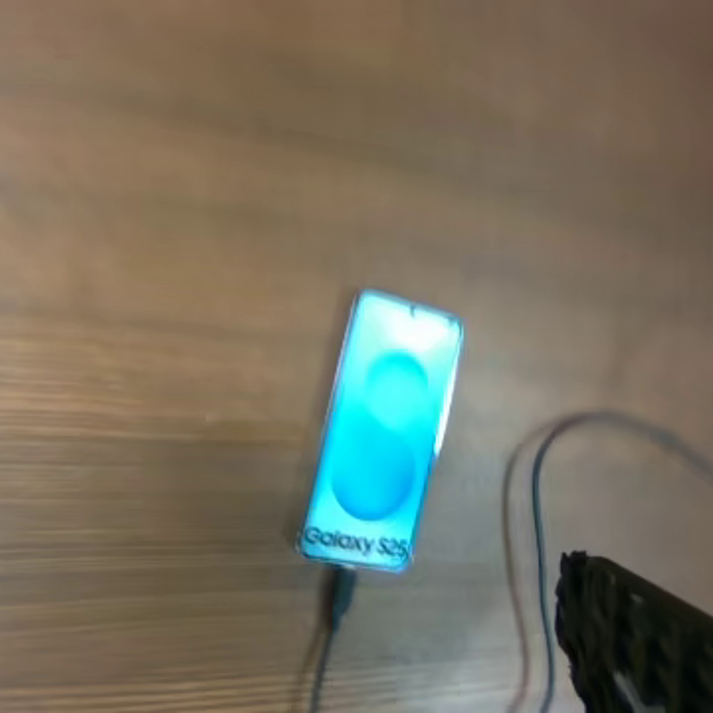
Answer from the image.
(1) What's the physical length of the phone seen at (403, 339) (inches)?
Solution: Around 5.8 inches.
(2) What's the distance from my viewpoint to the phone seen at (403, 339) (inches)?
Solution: Around 13.8 inches.
